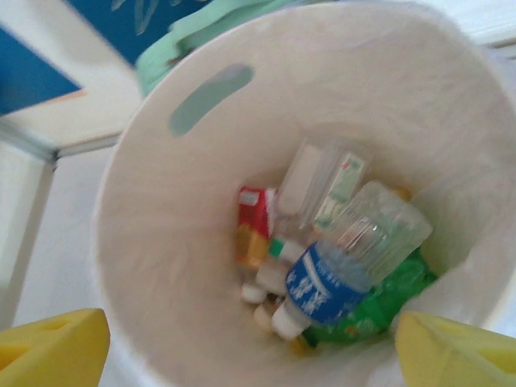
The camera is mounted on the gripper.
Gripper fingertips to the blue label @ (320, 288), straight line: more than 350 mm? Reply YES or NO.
NO

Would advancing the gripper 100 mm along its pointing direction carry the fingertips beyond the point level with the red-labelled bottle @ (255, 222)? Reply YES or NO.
NO

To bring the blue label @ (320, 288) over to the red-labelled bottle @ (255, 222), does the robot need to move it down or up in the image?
up

